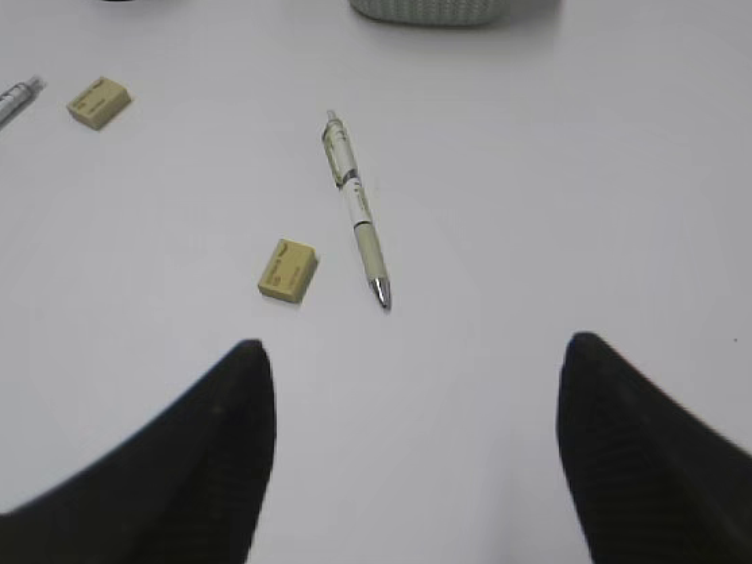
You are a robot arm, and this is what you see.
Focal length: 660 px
Poking the eraser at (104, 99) so it moves toward the image's vertical centre line: left or right side?
A. right
B. left
-> B.
In a left-to-right scan of the image, is the eraser met after or before the midpoint?
A. before
B. after
-> A.
